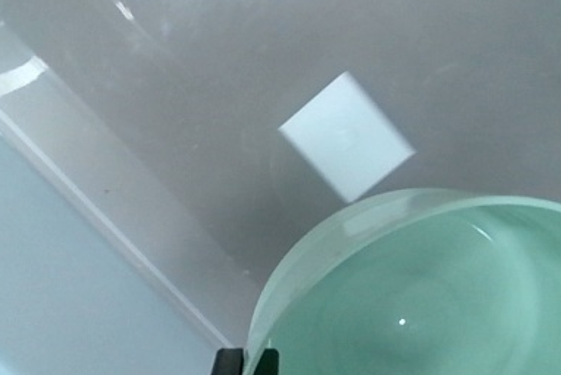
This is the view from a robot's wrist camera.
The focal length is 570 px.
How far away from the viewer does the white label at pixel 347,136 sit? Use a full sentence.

From where the picture was taken, the white label at pixel 347,136 is about 23.7 cm away.

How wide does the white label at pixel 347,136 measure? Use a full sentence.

The white label at pixel 347,136 has a width of 4.5 cm.

